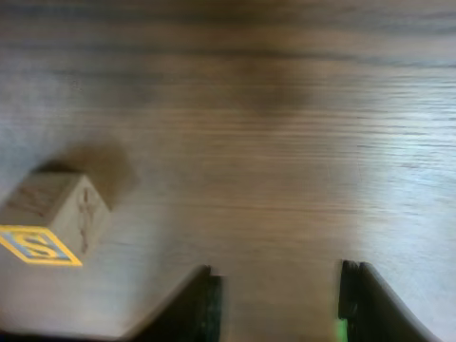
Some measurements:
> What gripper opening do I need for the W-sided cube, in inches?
approx. 1.6 inches
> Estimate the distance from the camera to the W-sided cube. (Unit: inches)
approx. 4.8 inches
